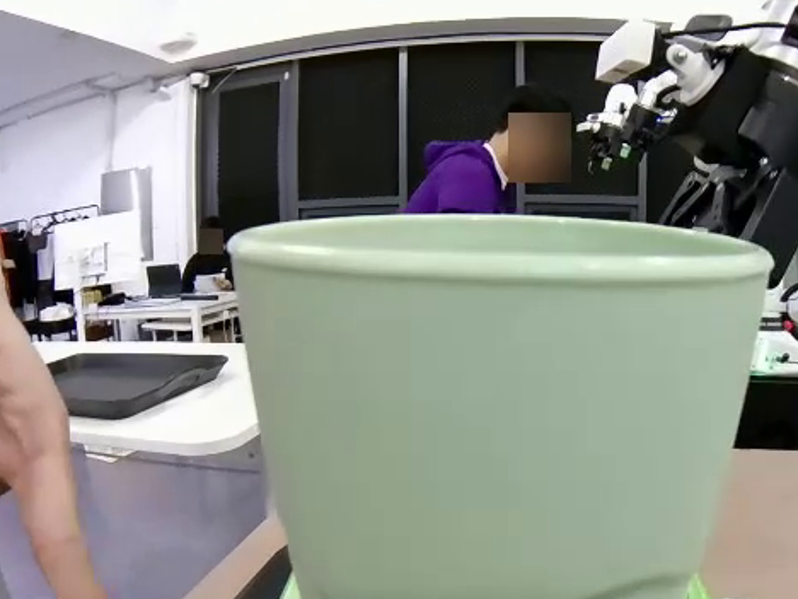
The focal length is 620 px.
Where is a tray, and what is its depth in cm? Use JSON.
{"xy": [111, 388], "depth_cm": 77.4}
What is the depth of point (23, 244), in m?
4.398
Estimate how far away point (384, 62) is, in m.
4.231
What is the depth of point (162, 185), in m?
4.572
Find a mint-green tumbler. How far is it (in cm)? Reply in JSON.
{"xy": [498, 398], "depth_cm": 6.5}
